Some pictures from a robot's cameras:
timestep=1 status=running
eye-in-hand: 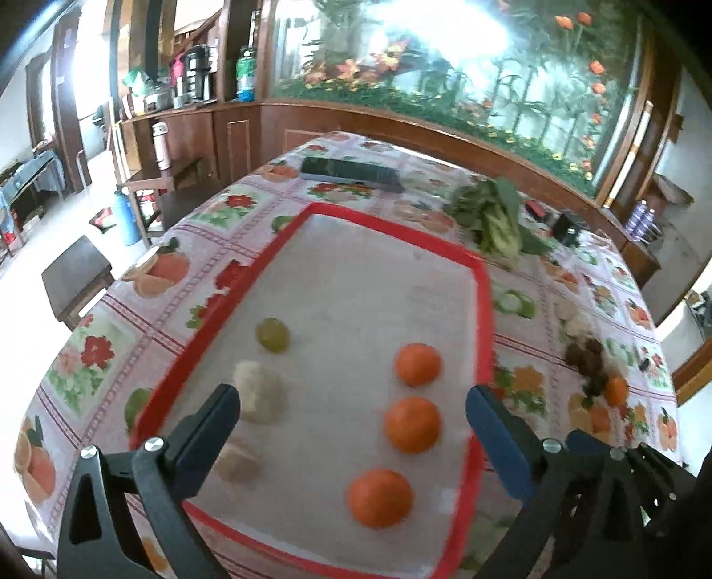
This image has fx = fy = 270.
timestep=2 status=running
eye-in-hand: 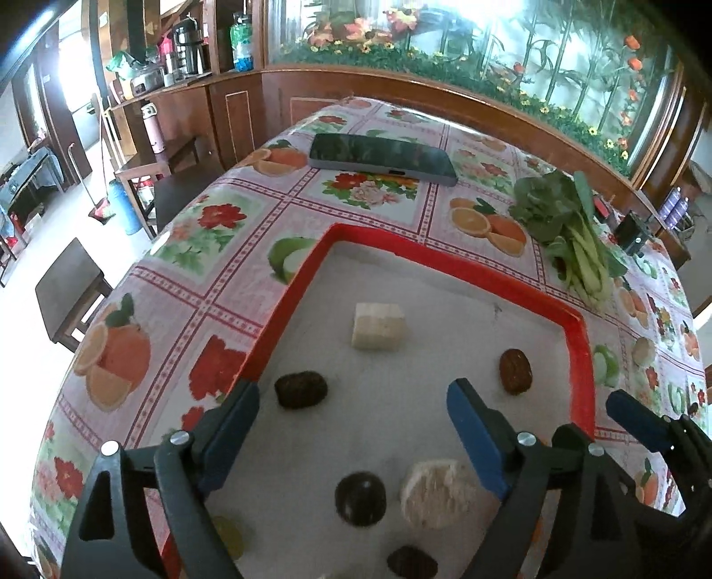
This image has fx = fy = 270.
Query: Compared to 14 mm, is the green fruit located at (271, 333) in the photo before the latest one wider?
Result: yes
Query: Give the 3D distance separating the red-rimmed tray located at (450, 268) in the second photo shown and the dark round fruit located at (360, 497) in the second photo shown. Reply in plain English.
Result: Approximately 144 mm.
